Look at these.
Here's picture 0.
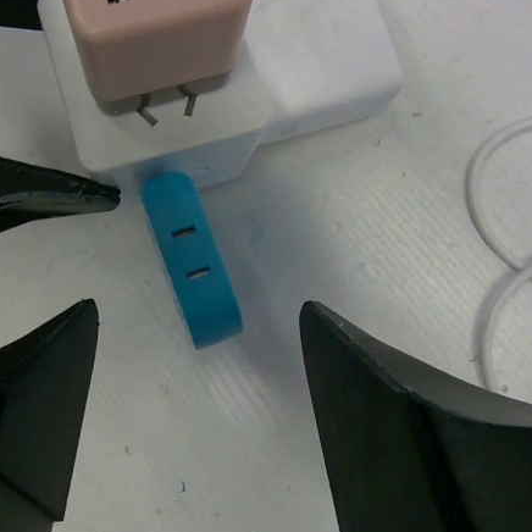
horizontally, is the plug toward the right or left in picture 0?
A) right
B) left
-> B)
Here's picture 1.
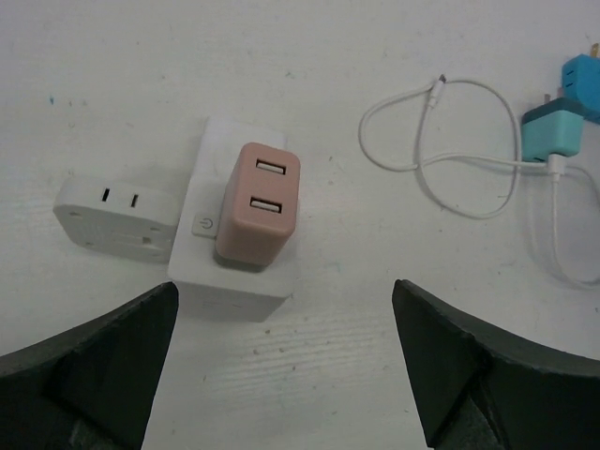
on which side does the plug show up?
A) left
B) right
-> B)
